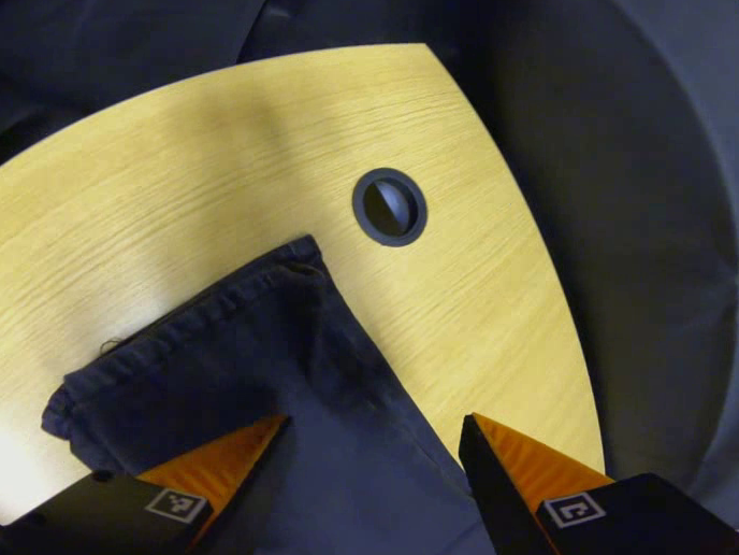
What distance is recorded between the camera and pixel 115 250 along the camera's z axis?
0.177 meters

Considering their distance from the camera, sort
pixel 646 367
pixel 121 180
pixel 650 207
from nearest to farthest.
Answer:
1. pixel 121 180
2. pixel 650 207
3. pixel 646 367

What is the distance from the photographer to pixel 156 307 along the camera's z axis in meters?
0.187

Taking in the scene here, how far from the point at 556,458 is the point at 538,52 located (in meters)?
0.331

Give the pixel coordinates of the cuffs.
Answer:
[176, 345]

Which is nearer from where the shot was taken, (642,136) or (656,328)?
(642,136)

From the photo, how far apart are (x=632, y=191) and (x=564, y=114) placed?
98mm

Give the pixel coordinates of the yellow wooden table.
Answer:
[133,205]

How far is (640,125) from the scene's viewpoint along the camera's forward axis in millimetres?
180

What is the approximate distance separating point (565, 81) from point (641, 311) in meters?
0.273

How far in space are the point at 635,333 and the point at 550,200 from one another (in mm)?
206

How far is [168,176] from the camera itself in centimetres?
19.6

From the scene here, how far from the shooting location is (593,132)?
0.729 feet

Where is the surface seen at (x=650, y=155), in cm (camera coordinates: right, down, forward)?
(21.9, -11.3, 18.8)

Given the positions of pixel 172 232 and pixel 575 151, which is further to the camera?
pixel 575 151

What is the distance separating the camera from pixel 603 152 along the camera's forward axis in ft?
0.741

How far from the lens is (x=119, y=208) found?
0.180 metres

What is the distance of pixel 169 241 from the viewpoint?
0.195 meters

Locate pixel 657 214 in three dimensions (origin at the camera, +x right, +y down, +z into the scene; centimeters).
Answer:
(24.2, -6.4, 21.1)
